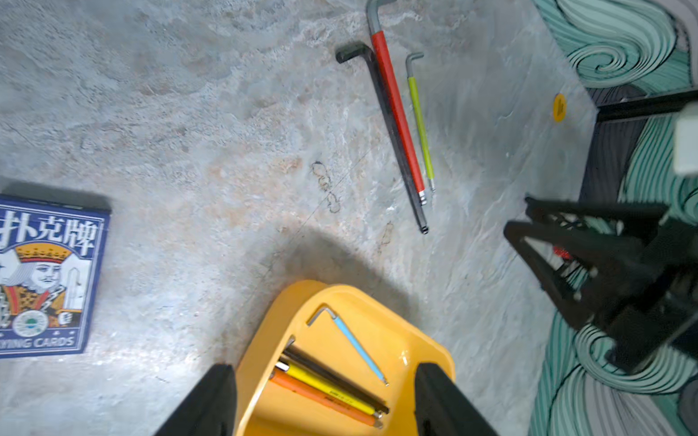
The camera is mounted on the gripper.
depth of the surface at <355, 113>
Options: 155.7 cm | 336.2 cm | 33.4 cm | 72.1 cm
33.4 cm

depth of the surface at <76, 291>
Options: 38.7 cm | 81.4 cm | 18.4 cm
18.4 cm

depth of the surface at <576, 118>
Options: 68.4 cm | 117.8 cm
68.4 cm

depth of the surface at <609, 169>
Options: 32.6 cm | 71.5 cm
71.5 cm

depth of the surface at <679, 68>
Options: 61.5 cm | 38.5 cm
61.5 cm

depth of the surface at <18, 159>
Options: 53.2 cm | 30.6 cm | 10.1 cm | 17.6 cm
17.6 cm

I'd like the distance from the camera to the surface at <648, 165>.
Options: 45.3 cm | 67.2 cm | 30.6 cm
67.2 cm

